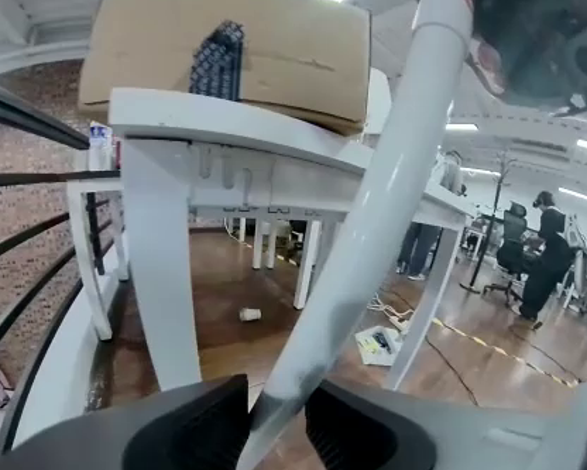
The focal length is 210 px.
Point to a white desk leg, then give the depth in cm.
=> (161, 244), 15.5 cm
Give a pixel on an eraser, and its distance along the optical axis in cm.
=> Not visible.
